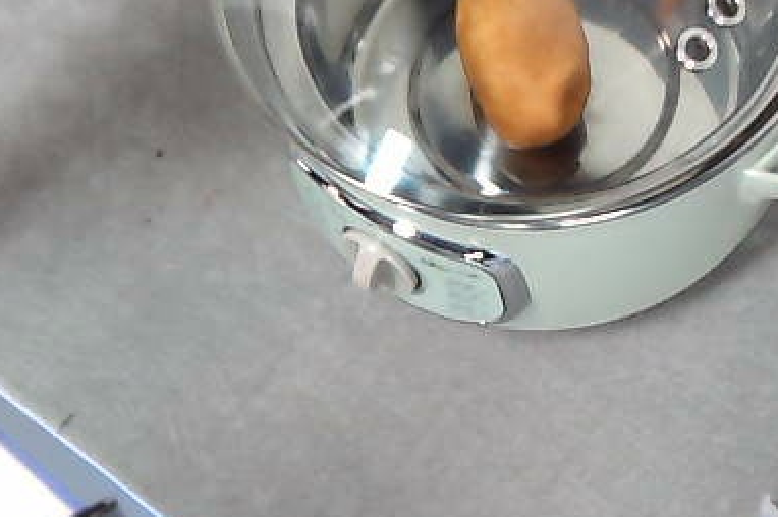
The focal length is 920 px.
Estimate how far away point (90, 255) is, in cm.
51.3
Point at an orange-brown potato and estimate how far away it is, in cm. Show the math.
Location: (524, 58)
Edge pixels: (463, 69), (587, 48)
Apparent size = √((587 - 463)² + (69 - 48)²) = 126 px
Physical size ≈ 5.6 cm
Distance from the camera = focal length · physical size / apparent size = 920 · 5.6 / 126 = 40.9 cm
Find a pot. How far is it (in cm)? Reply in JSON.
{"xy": [648, 253], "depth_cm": 37.9}
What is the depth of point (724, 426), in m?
0.45
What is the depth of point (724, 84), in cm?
43.4
